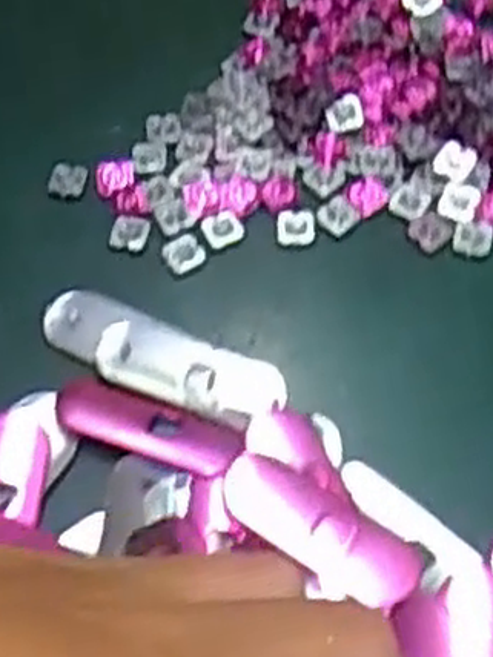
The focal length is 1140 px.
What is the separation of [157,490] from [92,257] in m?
0.072

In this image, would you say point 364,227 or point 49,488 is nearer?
point 49,488

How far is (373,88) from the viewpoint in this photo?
336 millimetres

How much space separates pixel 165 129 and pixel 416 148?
0.072 meters

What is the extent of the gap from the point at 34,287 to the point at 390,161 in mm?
106

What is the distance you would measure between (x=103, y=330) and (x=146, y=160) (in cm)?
5.8

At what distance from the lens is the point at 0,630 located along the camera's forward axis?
18.3cm

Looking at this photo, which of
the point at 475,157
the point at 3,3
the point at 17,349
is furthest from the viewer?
the point at 3,3

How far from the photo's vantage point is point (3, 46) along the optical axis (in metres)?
0.414

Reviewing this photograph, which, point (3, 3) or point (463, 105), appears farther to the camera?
point (3, 3)

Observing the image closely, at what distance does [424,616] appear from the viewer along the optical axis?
0.256 meters

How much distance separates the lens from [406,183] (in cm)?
32.4

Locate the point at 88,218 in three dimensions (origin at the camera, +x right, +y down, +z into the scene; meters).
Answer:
(-0.044, -0.031, 0.318)

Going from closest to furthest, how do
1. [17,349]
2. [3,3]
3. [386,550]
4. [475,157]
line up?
[386,550]
[17,349]
[475,157]
[3,3]

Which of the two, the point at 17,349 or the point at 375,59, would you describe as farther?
the point at 375,59

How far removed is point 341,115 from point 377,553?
0.429 ft

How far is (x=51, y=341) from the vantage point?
0.295 m

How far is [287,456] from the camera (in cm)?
27.4

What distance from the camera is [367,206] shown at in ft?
1.051

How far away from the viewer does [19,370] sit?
0.291 meters

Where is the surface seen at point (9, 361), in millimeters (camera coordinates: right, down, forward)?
(-61, 9, 294)

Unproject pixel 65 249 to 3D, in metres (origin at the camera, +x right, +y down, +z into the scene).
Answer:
(-0.050, -0.022, 0.313)

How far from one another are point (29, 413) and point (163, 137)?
0.098 meters
